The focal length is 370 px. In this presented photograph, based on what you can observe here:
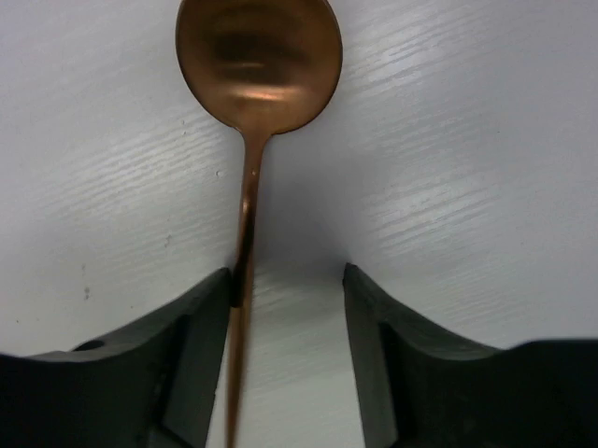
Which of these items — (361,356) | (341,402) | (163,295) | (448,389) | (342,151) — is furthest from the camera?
(341,402)

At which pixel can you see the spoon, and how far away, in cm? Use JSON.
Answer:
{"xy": [259, 56], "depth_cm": 11.2}

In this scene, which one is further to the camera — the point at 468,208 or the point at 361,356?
the point at 468,208

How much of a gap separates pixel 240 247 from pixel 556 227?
126mm

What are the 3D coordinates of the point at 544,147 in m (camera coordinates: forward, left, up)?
(0.135, -0.090, 0.030)

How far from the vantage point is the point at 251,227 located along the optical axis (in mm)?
142

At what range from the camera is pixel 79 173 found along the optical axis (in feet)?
0.452

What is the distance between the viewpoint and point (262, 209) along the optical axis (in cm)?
14.3

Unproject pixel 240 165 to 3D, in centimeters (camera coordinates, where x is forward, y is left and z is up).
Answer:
(13.7, 2.2, 2.3)

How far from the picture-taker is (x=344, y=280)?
0.474ft

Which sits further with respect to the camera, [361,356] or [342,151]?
[342,151]

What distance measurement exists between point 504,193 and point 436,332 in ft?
0.280

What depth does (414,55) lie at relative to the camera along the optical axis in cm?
12.4

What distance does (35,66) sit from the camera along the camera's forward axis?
0.124 metres

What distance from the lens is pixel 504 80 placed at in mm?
127

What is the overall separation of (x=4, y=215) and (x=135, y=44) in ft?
0.283

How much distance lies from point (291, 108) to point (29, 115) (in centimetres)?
9.5

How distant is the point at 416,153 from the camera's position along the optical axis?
0.445ft
